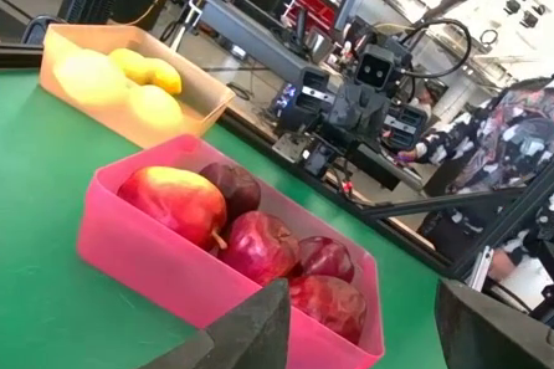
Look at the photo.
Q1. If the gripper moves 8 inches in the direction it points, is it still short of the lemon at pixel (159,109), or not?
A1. Yes

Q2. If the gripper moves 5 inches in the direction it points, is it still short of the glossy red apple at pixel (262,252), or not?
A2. Yes

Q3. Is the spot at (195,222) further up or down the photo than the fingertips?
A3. Up

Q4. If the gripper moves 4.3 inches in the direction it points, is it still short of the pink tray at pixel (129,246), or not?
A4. Yes

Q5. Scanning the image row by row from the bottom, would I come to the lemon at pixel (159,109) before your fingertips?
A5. No

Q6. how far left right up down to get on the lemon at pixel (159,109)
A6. 8.2 inches to the left, 0.9 inches up

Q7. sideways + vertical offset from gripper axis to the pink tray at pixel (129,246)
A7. 6.0 inches to the left, 2.2 inches down

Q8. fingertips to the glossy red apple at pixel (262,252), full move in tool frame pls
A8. 2.6 inches to the left, 3.2 inches down, 8.4 inches forward

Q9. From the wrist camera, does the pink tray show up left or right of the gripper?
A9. Left

